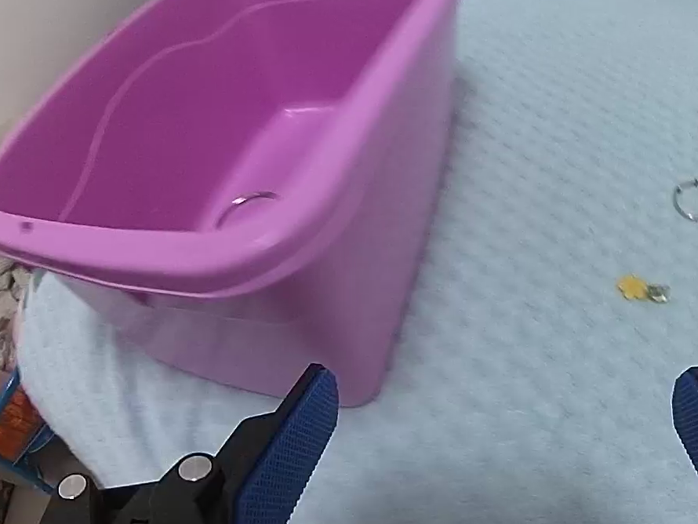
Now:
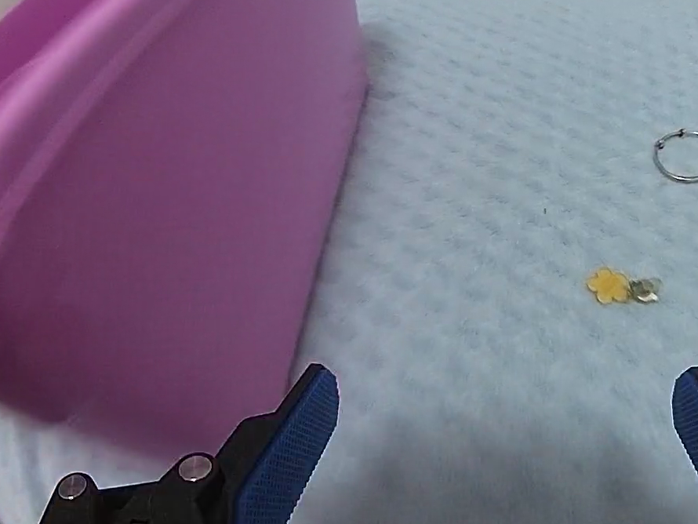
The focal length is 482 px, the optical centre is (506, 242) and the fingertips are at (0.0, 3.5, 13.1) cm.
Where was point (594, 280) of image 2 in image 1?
[622, 282]
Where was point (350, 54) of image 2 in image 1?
[446, 92]
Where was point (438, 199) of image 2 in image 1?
[512, 213]
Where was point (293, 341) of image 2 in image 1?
[400, 306]
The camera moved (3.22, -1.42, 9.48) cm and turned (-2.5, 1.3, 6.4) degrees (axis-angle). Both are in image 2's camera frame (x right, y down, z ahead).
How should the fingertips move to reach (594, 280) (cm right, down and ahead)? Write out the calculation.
In image 1: (622, 282)
Lens distortion: small
Corrected for the turn = (622, 282) rotated by (2.5, -1.3, -6.4) degrees = (613, 248)
Shift in y = 248 − 280 = -32 px
Pixels from centre = 248 − 242 = 6 px
Depth = (focal length × move down − pixels from centre × move ahead) ÷ shift = (482 × (-1.42) − 6 × 9.48) ÷ (-32) = (-684.44 − 56.88) ÷ (-32) = -741.32 ÷ (-32) = 23.2 cm
Right of the camera = (x − centre x) × depth ÷ focal length = (594 − 506) × 23.2 ÷ 482 = 4.2 cm
Down from the camera = (y − centre y) × depth ÷ focal length = (280 − 242) × 23.2 ÷ 482 = 1.8 cm
From the fingertips = (right, down, depth) − fingertips = (4.2, 1.8, 23.2) − (0.0, 3.5, 13.1) = (4.2, -1.7, 10.1) cm
Is that point where the fingertips would close? no
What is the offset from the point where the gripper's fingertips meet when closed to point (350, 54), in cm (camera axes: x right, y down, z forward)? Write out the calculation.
In image 1: (446, 92)
Lens distortion: too large to triangulate
Depth ≈ 28.6 cm
Right of the camera ≈ -10.2 cm
Down from the camera ≈ -12.2 cm
From the fingertips = (right, down, depth) − fingertips = (-10.2, -12.2, 28.6) − (0.0, 3.5, 13.1) = (-10.2, -15.7, 15.5) cm
Is that point where the fingertips would close? no
